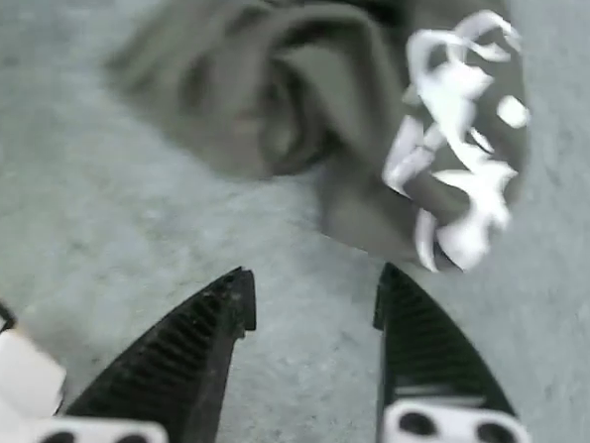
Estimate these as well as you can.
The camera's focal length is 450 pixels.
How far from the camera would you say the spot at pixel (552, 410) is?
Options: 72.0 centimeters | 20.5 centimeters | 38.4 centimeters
38.4 centimeters
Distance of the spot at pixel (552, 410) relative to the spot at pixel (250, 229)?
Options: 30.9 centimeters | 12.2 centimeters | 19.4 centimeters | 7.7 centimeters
30.9 centimeters
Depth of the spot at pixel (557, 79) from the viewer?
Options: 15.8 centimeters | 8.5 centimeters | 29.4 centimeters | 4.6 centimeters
29.4 centimeters
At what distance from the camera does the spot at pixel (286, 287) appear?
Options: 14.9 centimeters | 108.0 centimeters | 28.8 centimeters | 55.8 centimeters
28.8 centimeters
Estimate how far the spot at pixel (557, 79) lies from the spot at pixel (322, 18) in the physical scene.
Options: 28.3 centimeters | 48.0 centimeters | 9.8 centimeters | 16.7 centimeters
16.7 centimeters
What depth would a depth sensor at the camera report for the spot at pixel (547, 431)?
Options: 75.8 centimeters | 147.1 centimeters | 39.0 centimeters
39.0 centimeters
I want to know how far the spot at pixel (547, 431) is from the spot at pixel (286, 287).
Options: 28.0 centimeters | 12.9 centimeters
28.0 centimeters
